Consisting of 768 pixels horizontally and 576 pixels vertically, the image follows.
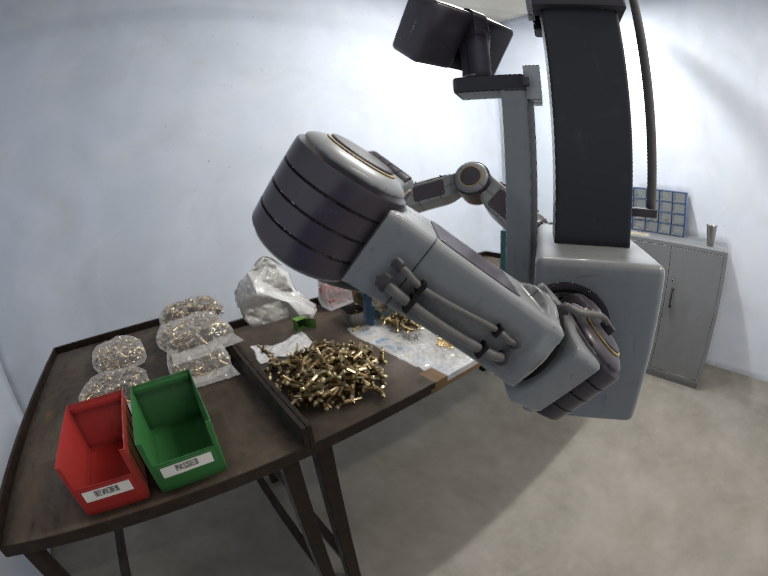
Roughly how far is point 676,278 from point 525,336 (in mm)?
2215

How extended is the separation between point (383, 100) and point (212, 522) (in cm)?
251.0

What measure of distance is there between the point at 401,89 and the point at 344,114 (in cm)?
51.2

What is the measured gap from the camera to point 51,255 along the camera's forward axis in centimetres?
118.7

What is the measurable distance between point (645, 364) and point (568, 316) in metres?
0.19

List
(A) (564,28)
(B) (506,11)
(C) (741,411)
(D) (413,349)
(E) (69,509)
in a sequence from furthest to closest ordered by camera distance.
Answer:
(B) (506,11)
(C) (741,411)
(D) (413,349)
(E) (69,509)
(A) (564,28)

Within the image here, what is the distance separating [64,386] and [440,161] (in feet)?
8.51

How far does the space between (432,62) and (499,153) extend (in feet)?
9.32

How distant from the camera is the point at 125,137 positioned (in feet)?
4.29

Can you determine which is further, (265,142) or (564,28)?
(265,142)

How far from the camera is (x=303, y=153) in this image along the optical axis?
7.84 inches

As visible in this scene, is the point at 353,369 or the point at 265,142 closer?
the point at 353,369

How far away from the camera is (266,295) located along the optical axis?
1.21m

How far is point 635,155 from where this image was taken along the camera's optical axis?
207.1 centimetres

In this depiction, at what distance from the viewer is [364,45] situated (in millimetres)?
1969

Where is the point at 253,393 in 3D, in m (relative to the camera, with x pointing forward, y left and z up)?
(0.863, 0.333, -0.269)

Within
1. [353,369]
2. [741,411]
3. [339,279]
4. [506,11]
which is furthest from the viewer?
[506,11]

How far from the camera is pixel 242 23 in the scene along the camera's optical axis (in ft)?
4.89

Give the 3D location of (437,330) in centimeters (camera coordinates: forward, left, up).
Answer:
(25.0, -3.7, -3.0)

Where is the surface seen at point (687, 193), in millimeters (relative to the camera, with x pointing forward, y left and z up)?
(1771, -2015, 627)

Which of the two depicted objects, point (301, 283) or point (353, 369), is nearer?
point (353, 369)

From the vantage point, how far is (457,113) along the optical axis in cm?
258.0

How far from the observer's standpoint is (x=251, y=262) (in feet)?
6.11
